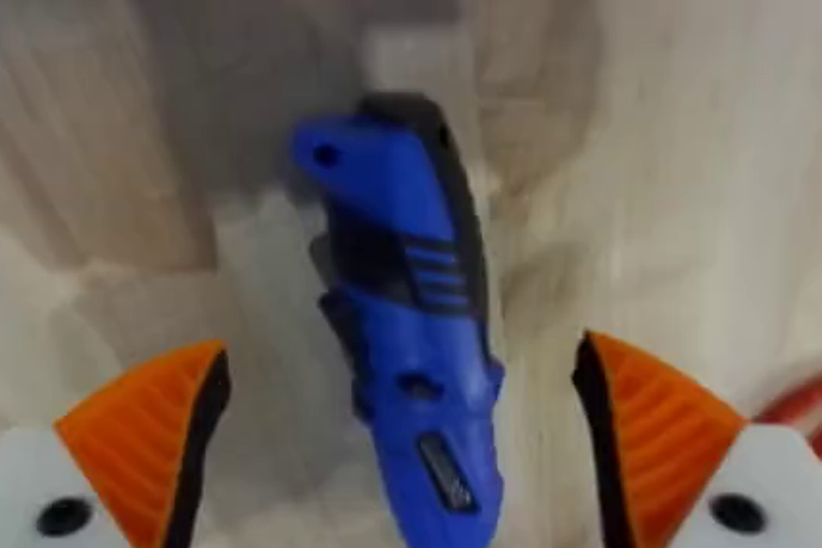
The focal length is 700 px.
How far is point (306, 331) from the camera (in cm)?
25.7
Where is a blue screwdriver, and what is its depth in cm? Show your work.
Position in the image: (404, 329)
Edge pixels: (345, 348), (489, 321)
Size in the image = √((489 − 345)² + (348 − 321)²) = 147 px
Actual size ≈ 4.8 cm
Distance = focal length × actual size ÷ size in the image = 700 × 4.8 ÷ 147 = 22.9 cm
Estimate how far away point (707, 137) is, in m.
0.255
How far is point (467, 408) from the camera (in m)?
0.243
